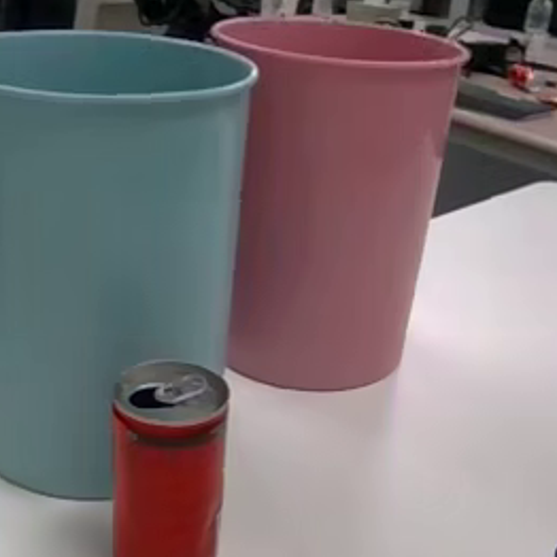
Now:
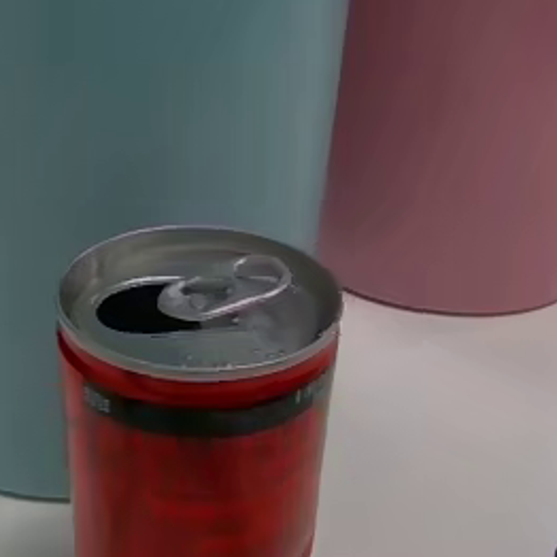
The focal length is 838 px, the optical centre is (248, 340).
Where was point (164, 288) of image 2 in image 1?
[156, 389]
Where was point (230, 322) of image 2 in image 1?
[184, 403]
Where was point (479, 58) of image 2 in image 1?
[314, 245]
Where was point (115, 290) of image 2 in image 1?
[137, 389]
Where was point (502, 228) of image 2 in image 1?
[337, 336]
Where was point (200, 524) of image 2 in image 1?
[173, 487]
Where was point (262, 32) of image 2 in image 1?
[194, 266]
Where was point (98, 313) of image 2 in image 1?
[130, 400]
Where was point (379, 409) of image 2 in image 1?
[264, 445]
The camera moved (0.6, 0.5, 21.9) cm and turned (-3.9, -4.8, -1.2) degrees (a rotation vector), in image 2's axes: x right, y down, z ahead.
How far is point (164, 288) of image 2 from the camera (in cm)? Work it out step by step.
Match in image 1: (156, 389)
Lens distortion: small
Without the rotation = (156, 389) rotated by (3.9, 4.8, 1.2) degrees = (226, 331)
Shift in x = 226 - 164 = 62 px
Pixels from centre = 226 - 248 = -22 px
Depth = (focal length × move right - pixels from centre × move ahead) / shift = (838 × 0.6 - (-22) × 21.9) / 62 = (502.8 - (-481.8)) / 62 = 984.6 / 62 = 15.9 cm
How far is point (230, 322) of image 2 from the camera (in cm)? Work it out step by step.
Match in image 1: (184, 403)
Lens distortion: small
Without the rotation = (184, 403) rotated by (3.9, 4.8, 1.2) degrees = (254, 345)
Shift in x = 254 - 230 = 24 px
Pixels from centre = 254 - 248 = 6 px
Depth = (focal length × move right - pixels from centre × move ahead) / shift = (838 × 0.6 - 6 × 21.9) / 24 = (502.8 - 131.4) / 24 = 371.4 / 24 = 15.5 cm
